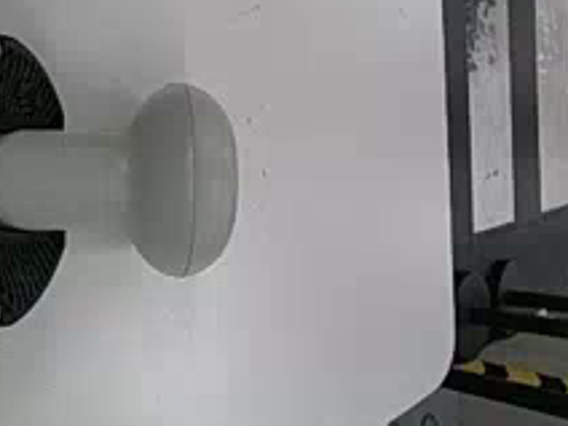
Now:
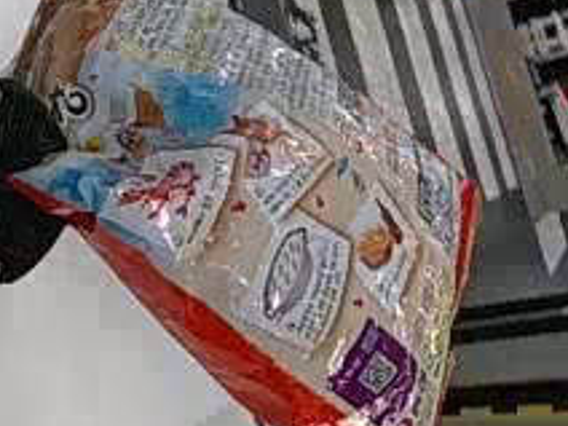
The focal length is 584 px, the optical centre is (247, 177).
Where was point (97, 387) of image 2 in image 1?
[254, 400]
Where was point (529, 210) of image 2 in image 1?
out of view
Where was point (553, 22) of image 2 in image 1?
out of view
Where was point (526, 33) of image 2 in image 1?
out of view
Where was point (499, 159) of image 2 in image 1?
out of view
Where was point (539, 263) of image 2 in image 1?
out of view
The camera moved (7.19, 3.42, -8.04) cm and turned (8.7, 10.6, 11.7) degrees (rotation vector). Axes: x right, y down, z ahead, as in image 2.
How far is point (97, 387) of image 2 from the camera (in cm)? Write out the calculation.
Same point in image 1: (254, 400)
Lens distortion: small
Without the rotation = (254, 400) rotated by (-8.7, -10.6, -11.7) degrees = (201, 515)
Parallax in y = 515 − 387 = 128 px
Pixels from centre = 515 − 177 = 338 px
Depth = (focal length × move down − pixels from centre × move ahead) / parallax = (584 × 3.42 − 338 × (-8.04)) / 128 = (1997.28 − (-2717.52)) / 128 = 4714.8 / 128 = 36.8 cm
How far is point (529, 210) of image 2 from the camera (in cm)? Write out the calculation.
Same point in image 1: out of view, so can't triangulate
Depth ≈ 578.7 cm
